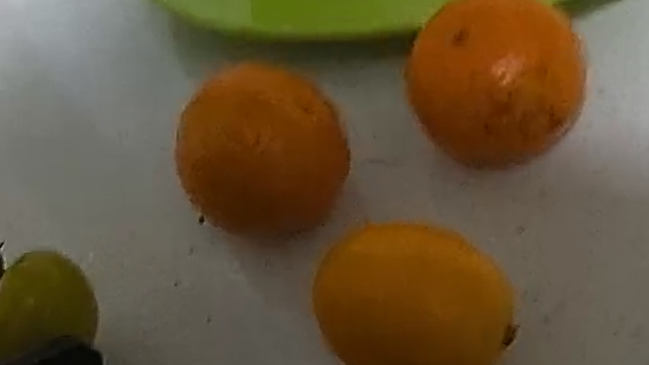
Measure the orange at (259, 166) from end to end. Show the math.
Physical size ≈ 3.9 cm
Endpoints: (246, 234), (279, 68)
Size in pixels = sqrt((279 - 246)^2 + (234 - 68)^2) = 169 px
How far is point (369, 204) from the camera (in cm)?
17.3
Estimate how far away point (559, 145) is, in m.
0.174
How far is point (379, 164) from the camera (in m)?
0.180
